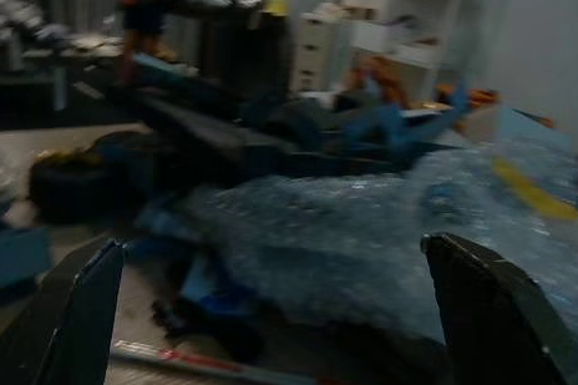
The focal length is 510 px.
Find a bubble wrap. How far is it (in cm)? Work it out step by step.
Position in the image: (325, 247)
Edge pixels: (400, 331), (433, 153)
Apparent size = √((433 − 400)² + (331 − 153)²) = 181 px
Actual size ≈ 8.2 cm
Distance = focal length × actual size / apparent size = 510 × 8.2 / 181 = 23.1 cm
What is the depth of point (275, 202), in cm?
27.0
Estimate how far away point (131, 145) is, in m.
0.467
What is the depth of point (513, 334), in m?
0.076
